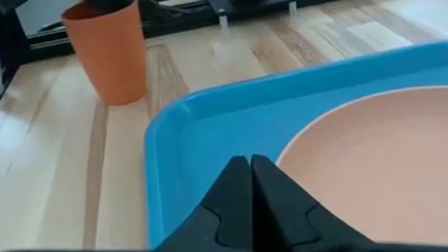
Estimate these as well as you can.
would the orange cup be more than 12 centimeters across
Write 1 for yes and 0 for no.
0
Estimate depth: the orange cup.
The depth is 37.5 centimeters.
